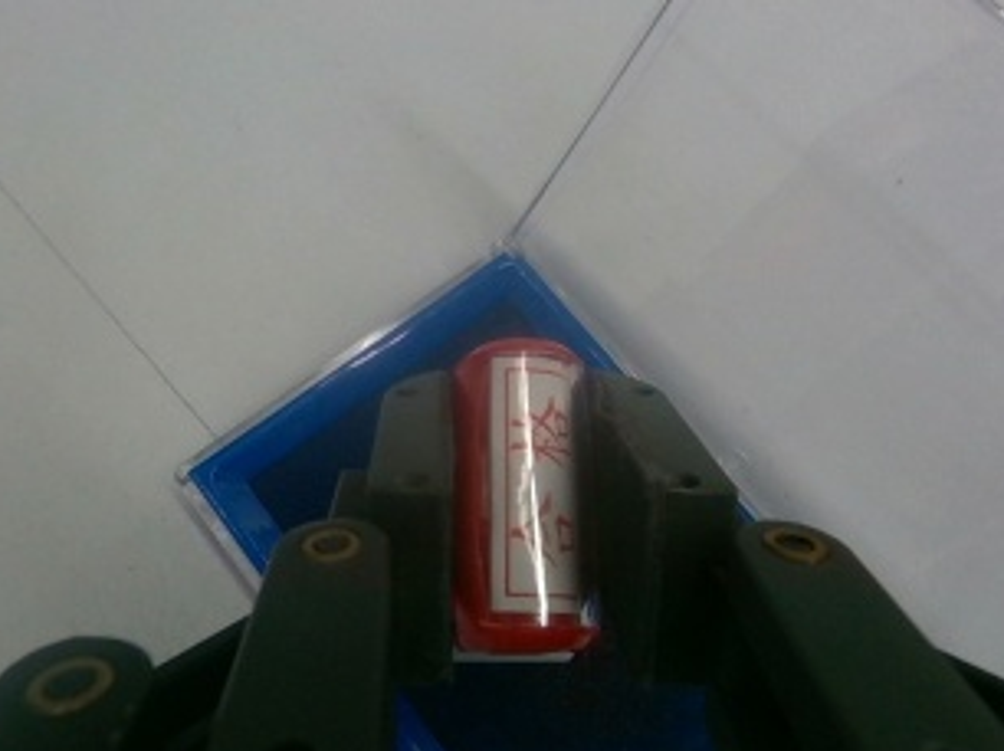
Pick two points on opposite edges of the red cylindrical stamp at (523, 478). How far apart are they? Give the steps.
Real size ≈ 3.9 cm
Endpoints: (522, 339), (526, 650)
Size in the image = √((526 - 522)² + (650 - 339)²) = 311 px
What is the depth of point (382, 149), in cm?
18.2
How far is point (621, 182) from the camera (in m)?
0.19
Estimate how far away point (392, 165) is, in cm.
18.1
